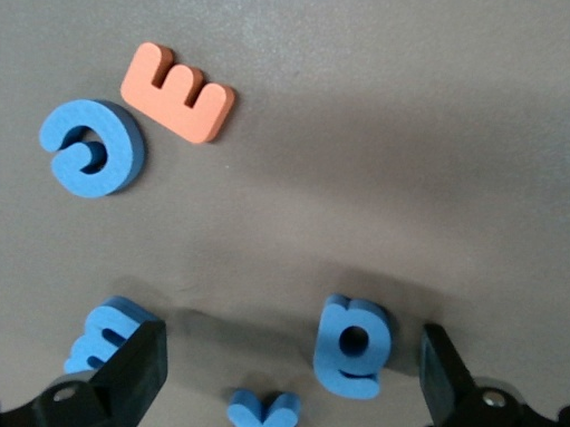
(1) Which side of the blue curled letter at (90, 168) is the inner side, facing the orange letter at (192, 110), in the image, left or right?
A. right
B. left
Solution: A
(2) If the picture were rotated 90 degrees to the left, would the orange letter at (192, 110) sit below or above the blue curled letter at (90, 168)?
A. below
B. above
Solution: B
